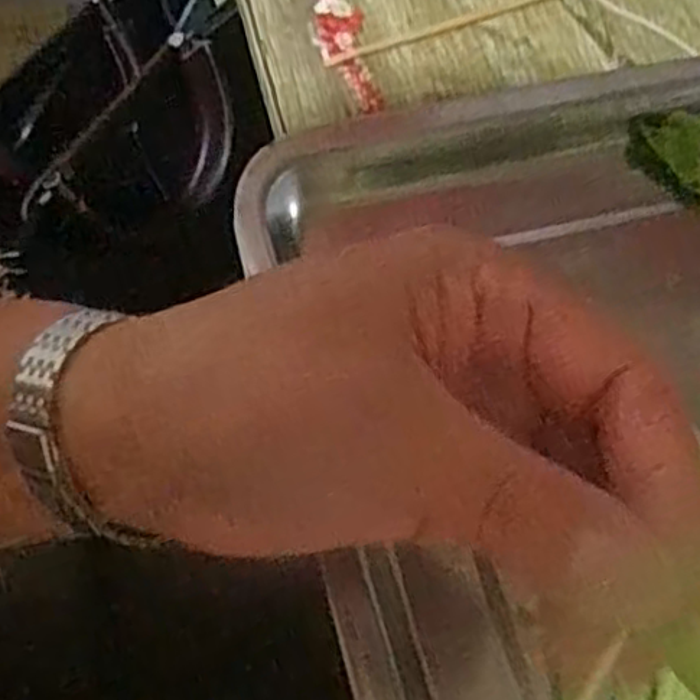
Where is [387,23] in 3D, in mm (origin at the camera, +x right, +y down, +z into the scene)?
(16, -135, 368)

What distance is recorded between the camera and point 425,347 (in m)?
0.176

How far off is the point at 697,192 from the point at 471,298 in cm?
19.6

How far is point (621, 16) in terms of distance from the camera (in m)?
0.378

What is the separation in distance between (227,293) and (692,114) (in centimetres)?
23.3

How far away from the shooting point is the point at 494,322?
17.5 cm

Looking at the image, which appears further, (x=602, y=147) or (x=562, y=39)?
(x=562, y=39)

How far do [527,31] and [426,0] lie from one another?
0.045m

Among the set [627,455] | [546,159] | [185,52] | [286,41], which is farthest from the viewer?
[185,52]

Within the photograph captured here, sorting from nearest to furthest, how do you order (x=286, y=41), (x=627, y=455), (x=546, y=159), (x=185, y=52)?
(x=627, y=455)
(x=546, y=159)
(x=286, y=41)
(x=185, y=52)

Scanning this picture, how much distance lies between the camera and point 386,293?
176 millimetres

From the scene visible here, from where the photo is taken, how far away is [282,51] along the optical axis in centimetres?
36.1

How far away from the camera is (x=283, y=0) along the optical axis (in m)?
0.371

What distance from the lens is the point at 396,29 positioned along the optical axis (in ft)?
1.205

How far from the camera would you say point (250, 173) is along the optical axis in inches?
12.16

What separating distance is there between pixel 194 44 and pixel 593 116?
0.269 m

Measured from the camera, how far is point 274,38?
364 mm

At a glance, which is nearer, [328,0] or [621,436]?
[621,436]

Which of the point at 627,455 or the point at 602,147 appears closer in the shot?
the point at 627,455

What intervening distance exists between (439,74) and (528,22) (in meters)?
0.049

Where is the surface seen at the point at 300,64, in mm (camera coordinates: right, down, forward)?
(-20, -115, 357)

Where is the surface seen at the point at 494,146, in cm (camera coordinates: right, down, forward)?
(5.3, -7.5, 32.7)

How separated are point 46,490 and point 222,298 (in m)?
0.060
